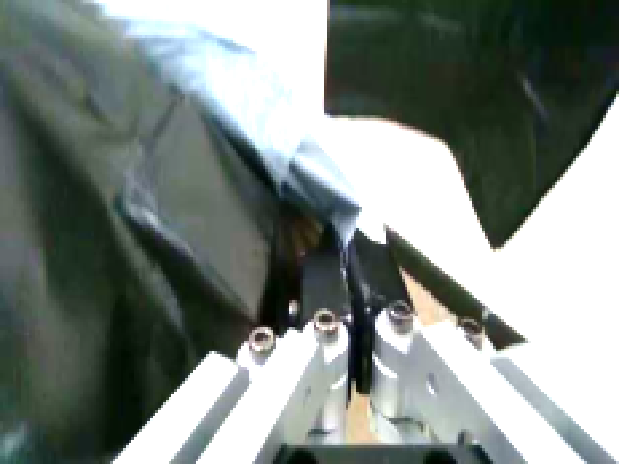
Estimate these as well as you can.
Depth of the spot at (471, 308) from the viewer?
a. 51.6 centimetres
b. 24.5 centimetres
a
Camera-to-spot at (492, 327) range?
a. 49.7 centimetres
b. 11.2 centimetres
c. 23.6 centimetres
a
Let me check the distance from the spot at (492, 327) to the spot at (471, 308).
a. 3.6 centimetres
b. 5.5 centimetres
a
